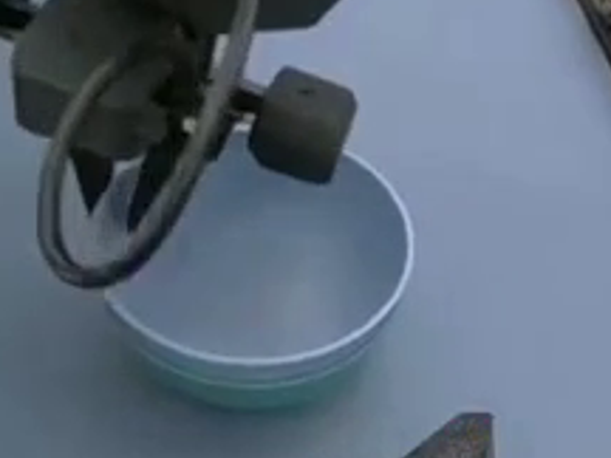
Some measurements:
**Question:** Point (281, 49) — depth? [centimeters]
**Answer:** About 67.6cm

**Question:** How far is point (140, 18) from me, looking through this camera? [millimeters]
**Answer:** About 367mm

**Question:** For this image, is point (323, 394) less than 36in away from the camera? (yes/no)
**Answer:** Yes

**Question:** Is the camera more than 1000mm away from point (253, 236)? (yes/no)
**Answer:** No

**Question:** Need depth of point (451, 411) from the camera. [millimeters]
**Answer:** About 504mm

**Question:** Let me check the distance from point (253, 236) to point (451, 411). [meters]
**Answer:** About 0.149m

